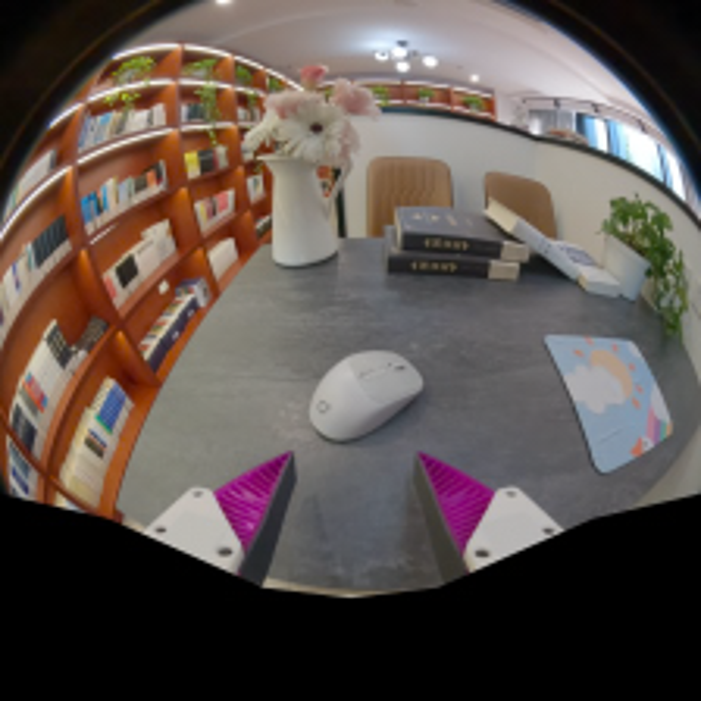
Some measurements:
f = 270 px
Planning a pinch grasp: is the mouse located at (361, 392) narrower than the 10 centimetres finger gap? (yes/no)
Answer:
Yes.
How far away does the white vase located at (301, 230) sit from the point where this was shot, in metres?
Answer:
0.436 metres.
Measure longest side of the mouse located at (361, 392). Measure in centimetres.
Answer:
9.7 centimetres.
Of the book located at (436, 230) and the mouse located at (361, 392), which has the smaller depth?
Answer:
The mouse.
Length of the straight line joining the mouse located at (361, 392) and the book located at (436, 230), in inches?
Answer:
12.9 inches.
